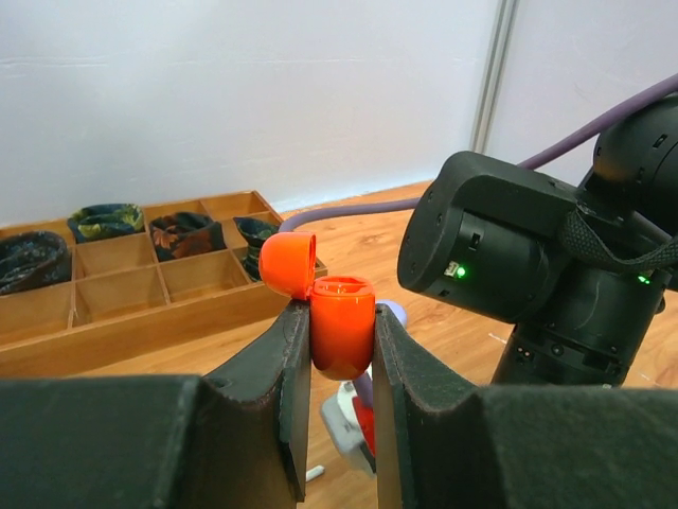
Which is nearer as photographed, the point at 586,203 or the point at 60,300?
the point at 586,203

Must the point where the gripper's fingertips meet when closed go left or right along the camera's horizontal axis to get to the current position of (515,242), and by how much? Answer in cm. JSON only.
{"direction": "right", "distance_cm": 7.4}

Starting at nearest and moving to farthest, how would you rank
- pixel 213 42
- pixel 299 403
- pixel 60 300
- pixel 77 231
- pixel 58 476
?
pixel 58 476 → pixel 299 403 → pixel 60 300 → pixel 77 231 → pixel 213 42

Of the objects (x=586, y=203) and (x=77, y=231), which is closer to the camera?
(x=586, y=203)

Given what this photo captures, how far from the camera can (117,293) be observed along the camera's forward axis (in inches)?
18.12

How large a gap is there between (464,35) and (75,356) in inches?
33.05

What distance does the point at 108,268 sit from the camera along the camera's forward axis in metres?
0.525

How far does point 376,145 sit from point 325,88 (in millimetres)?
164

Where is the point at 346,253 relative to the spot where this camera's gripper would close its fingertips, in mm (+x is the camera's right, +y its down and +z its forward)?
(3, -25, 458)

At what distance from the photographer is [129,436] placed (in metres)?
0.031

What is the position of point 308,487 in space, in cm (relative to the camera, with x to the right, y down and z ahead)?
(-2.8, 17.1, 30.7)

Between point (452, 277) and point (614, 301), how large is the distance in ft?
0.254

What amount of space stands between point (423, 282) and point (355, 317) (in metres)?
0.070

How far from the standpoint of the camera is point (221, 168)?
65.4cm

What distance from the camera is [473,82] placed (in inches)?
34.75

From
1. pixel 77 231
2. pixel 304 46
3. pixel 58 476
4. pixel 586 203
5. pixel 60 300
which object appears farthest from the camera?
pixel 304 46

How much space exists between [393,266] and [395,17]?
0.443 metres

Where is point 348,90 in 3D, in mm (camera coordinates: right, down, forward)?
(4, -292, 719)

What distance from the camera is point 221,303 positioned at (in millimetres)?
431

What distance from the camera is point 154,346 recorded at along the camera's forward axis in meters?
0.415

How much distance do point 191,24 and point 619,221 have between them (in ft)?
1.860

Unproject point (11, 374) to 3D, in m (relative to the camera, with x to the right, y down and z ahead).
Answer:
(-0.293, 0.102, 0.358)

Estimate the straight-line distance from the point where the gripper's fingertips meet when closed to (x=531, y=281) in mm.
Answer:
88

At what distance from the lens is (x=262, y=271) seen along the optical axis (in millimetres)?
129

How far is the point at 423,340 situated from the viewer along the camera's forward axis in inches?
17.85

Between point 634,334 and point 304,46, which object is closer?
point 634,334

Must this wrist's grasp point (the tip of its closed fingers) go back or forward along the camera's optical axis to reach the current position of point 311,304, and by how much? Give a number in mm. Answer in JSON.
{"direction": "back", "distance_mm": 26}
